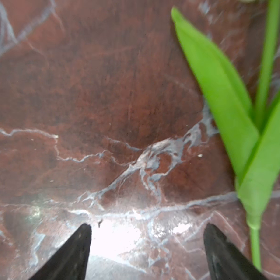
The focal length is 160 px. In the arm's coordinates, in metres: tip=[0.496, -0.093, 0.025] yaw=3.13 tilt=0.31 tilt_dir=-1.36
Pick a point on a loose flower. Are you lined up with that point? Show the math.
Loose flower: at (279, 145)
Spot straight below the gripper: (145, 215)
Error right in the picture: about 0.070 m
Error up in the picture: about 0.050 m
Picture right, in the arm's axes = (cos(yaw), sin(yaw)) = (cos(3.13), sin(3.13)) = (-1.000, 0.012)
Picture up, in the arm's axes = (-sin(yaw), cos(yaw)) = (-0.012, -1.000)
Move = error right * picture right + error up * picture up = 0.070 * (-1.000, 0.012) + 0.050 * (-0.012, -1.000) = (-0.071, -0.049) m
Goal = tip + move = (0.496, -0.093) + (-0.071, -0.049) = (0.425, -0.142) m
Length of the move = sqrt((-0.071)^2 + (-0.049)^2) = 0.086 m
Lined up (within 0.02 m)? 0.086 >= 0.02, so no
